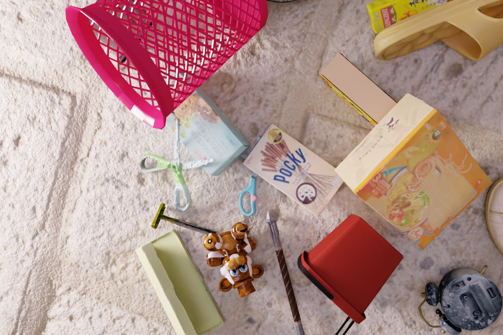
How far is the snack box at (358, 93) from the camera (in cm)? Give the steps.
Opposite edges: (328, 64), (385, 115)
Physical span across the view ≈ 11.6 cm
Span in pixels = √((385 − 328)² + (115 − 64)²) = 76 px
Focal length ≈ 430 px
Distance from the camera = focal length × physical span ÷ span in pixels = 430 × 11.6 ÷ 76 = 65.6 cm
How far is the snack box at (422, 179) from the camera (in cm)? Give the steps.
Opposite edges: (373, 128), (459, 214)
Physical span across the view ≈ 17.4 cm
Span in pixels = √((459 − 373)² + (214 − 128)²) = 122 px
Distance from the camera = focal length × physical span ÷ span in pixels = 430 × 17.4 ÷ 122 = 61.3 cm
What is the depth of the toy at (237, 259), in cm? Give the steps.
Opposite edges: (222, 232), (246, 295)
Physical span across the view ≈ 11.0 cm
Span in pixels = √((246 − 222)² + (295 − 232)²) = 67 px
Distance from the camera = focal length × physical span ÷ span in pixels = 430 × 11.0 ÷ 67 = 70.6 cm
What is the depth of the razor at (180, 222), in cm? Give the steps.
Opposite edges: (161, 203), (215, 233)
Physical span across the view ≈ 10.4 cm
Span in pixels = √((215 − 161)² + (233 − 203)²) = 62 px
Distance from the camera = focal length × physical span ÷ span in pixels = 430 × 10.4 ÷ 62 = 72.1 cm
